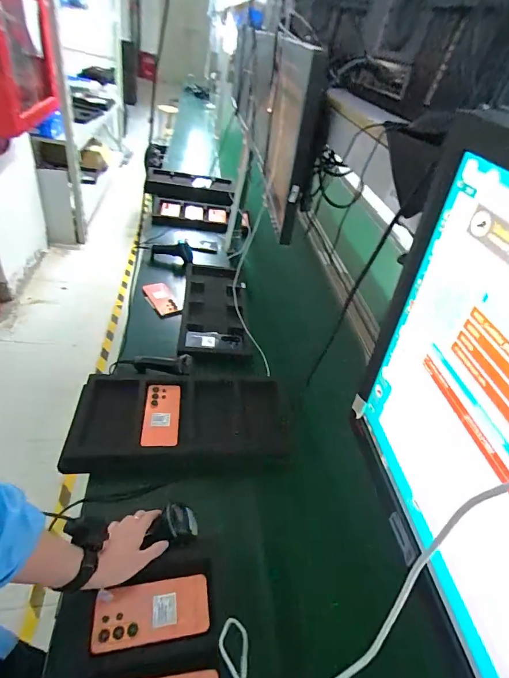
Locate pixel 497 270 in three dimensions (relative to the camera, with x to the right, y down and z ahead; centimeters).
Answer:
(13.6, -3.8, 20.1)

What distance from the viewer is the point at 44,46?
5.809 ft

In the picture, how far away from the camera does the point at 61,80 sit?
2162 millimetres

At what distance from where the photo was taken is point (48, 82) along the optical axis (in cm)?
196.6

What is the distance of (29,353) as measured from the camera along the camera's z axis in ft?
6.001

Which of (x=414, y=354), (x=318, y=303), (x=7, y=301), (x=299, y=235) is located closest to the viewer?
(x=414, y=354)

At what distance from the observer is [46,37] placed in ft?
5.718

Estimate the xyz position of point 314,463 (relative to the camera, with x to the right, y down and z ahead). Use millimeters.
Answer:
(132, 276, 791)

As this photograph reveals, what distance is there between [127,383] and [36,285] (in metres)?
1.710

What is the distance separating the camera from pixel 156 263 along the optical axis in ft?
4.578

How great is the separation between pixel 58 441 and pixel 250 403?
3.590 ft

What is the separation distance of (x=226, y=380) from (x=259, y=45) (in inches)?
37.41

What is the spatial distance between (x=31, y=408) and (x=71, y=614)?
1321 millimetres

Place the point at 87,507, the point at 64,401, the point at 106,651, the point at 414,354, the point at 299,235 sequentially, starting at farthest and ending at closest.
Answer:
the point at 64,401 → the point at 299,235 → the point at 87,507 → the point at 106,651 → the point at 414,354

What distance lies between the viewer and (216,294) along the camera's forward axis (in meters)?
1.237

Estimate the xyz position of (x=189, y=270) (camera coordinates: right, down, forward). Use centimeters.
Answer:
(-24.4, -25.7, 134.9)

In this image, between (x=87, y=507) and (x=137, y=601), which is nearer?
(x=137, y=601)

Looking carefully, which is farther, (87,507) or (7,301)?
(7,301)

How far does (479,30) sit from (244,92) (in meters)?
1.067

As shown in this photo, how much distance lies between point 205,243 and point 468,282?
4.596 feet

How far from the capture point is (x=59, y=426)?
1.590 metres

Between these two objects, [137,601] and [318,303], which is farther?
[318,303]

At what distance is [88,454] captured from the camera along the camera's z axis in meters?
0.726
